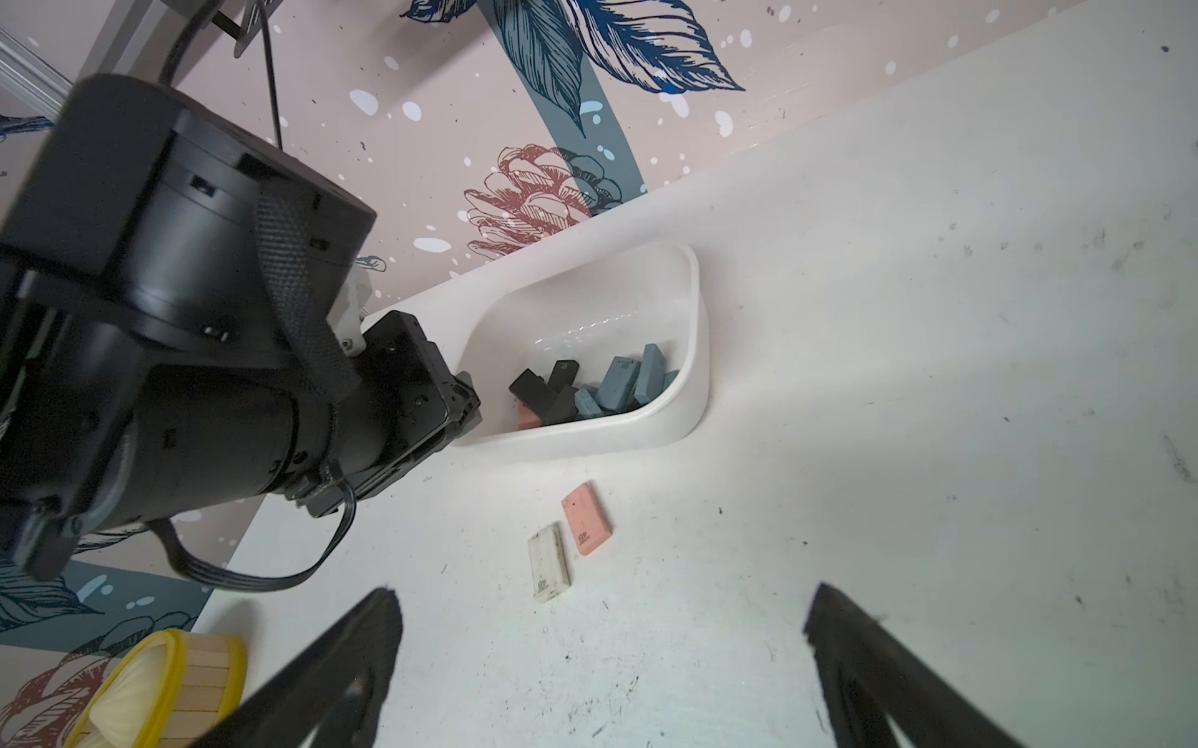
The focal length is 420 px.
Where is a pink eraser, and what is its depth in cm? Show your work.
Location: (586, 517)
Endpoints: (573, 490), (598, 547)
Span in pixels = sqrt((598 - 573)^2 + (547 - 490)^2) = 62 px
Actual span: about 4.5 cm
Distance from the camera = focal length * actual span / span in pixels = 420 * 4.5 / 62 = 30.5 cm
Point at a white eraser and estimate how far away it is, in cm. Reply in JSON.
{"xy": [551, 561], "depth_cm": 30.8}
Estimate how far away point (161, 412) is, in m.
0.122
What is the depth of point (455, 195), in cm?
62.4
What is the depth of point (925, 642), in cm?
19.6
